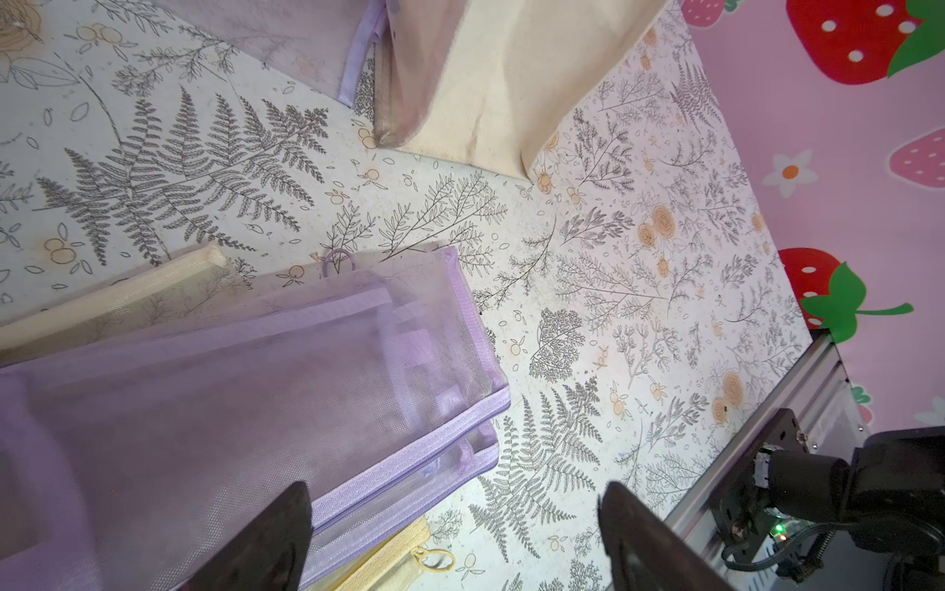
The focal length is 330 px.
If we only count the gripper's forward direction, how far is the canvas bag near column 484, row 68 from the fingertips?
19.7 centimetres.

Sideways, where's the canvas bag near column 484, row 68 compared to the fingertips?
1.5 centimetres to the right.

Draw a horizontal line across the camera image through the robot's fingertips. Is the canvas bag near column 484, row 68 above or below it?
Above.

